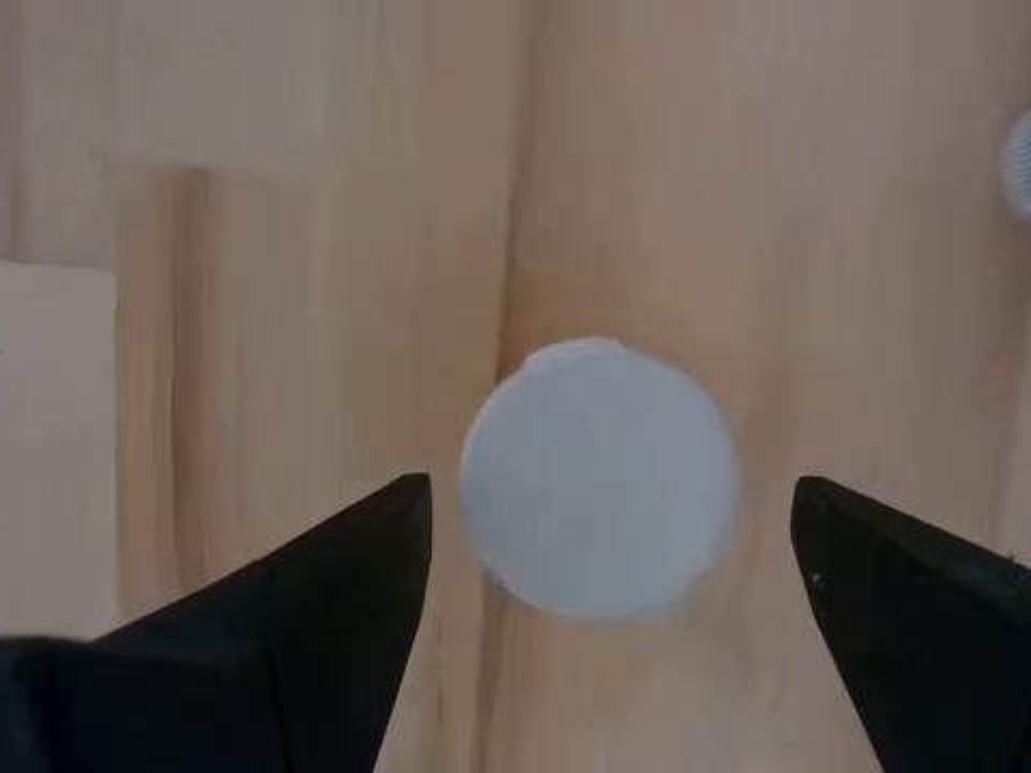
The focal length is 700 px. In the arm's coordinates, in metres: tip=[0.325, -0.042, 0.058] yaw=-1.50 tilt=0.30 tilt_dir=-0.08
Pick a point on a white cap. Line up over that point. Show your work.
White cap: pixel (598, 486)
Going straight down, the gripper lands at: (626, 514)
Gap right in the picture ≈ -0.005 m
Gap up in the picture ≈ 0.004 m
Picture right, in the arm's axes = (cos(yaw), sin(yaw)) = (cos(-1.50), sin(-1.50)) = (0.071, -0.997)
Picture up, in the arm's axes = (-sin(yaw), cos(yaw)) = (0.997, 0.071)
Move = gap right × picture right + gap up × picture up = -0.005 × (0.071, -0.997) + 0.004 × (0.997, 0.071) = (0.004, 0.005) m
New position = tip + move = (0.325, -0.042) + (0.004, 0.005) = (0.329, -0.037) m
Length of the move = √(0.004² + 0.005²) = 0.006 m
Lined up to begin with (within 0.02 m)? 0.006 < 0.02, so yes
